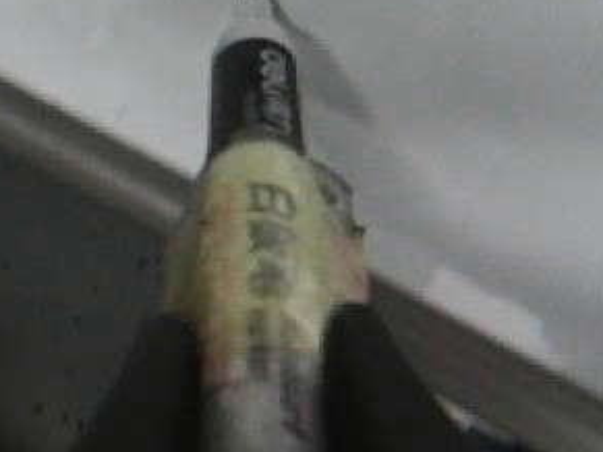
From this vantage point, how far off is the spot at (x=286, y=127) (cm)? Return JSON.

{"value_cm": 14.1}

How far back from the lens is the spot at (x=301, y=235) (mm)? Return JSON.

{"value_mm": 124}

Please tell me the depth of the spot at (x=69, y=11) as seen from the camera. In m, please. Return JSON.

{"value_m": 0.211}

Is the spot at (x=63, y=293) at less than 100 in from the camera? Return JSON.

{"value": true}

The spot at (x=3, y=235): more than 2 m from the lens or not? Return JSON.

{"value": false}

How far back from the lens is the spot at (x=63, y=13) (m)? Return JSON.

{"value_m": 0.212}

